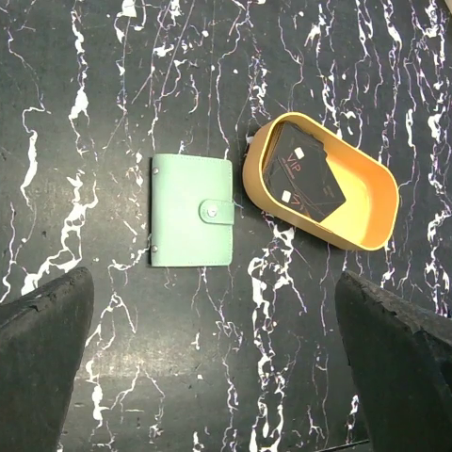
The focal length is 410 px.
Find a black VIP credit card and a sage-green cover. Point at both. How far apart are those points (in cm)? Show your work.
Black VIP credit card: at (300, 181), depth ~ 42.7 cm
Sage-green cover: at (192, 212), depth ~ 38.4 cm
Offset across the image ~ 11.6 cm
Depth offset = 42.7 - 38.4 = 4.3 cm
Total distance = sqrt(offset across the image**2 + depth offset**2) = sqrt(11.6**2 + 4.3**2) = 12.4 cm
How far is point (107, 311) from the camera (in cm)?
36.1
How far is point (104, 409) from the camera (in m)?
0.355
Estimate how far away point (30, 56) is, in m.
0.344
